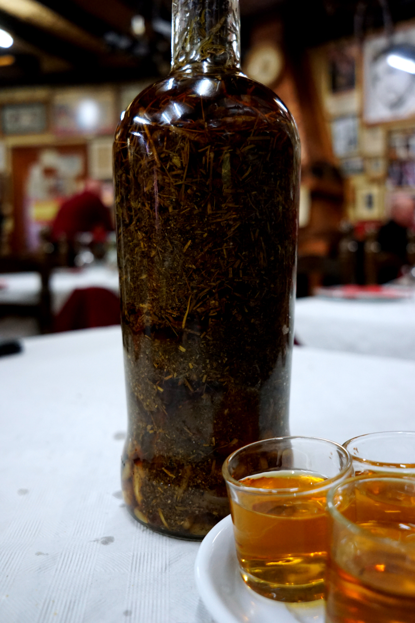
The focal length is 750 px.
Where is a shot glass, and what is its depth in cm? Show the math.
Location: (283, 513)
Endpoints: (279, 600), (288, 436)
Size in pixels = sqrt((288 - 279)**2 + (600 - 436)**2) = 164 px
Real size ~ 6.7 cm
Distance = focal length * real size / size in pixels = 750 * 6.7 / 164 = 30.6 cm
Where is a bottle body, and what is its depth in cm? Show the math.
Location: (204, 287)
Endpoints: (189, 535), (215, 75)
Size in pixels = sqrt((215 - 189)**2 + (535 - 75)**2) = 461 px
Real size ~ 20.1 cm
Distance = focal length * real size / size in pixels = 750 * 20.1 / 461 = 32.7 cm
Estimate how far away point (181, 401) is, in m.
0.33
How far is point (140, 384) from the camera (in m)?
0.33
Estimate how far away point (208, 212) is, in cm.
32.3
